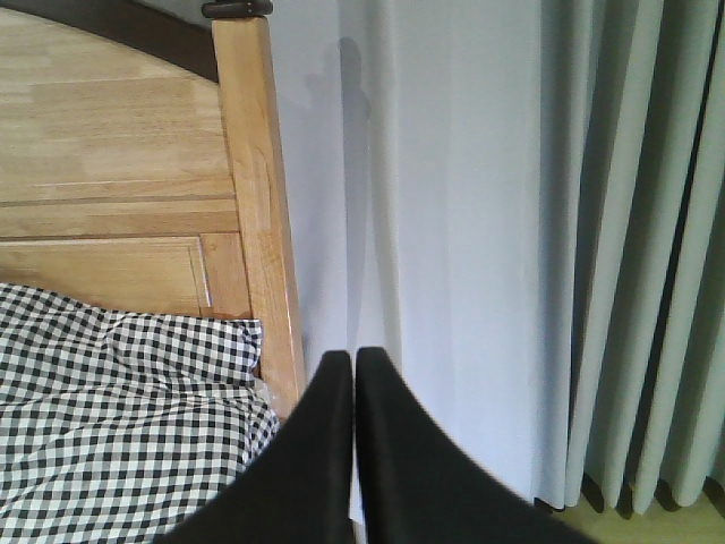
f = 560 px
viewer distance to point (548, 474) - 116.9 centimetres
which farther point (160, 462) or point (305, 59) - Point (305, 59)
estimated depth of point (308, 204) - 95.7 centimetres
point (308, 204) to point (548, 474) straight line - 75.2 centimetres
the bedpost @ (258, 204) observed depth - 78.5 centimetres
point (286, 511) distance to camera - 6.5 centimetres
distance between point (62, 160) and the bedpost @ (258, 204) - 29.3 centimetres
